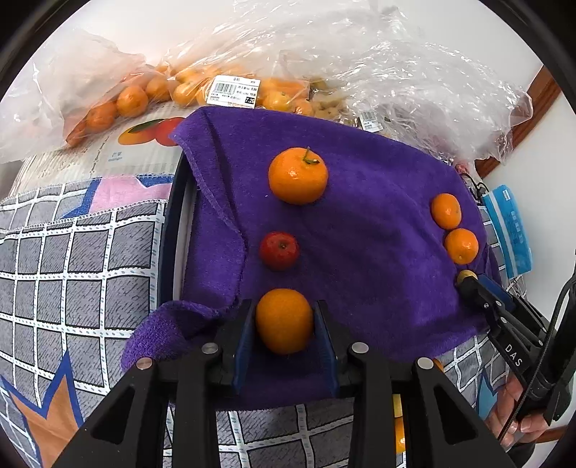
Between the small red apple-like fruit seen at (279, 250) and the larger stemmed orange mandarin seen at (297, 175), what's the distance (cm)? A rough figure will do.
Around 5 cm
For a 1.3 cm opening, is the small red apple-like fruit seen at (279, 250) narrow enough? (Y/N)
N
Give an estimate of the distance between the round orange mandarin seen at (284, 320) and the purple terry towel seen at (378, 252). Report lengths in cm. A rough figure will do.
Around 11 cm
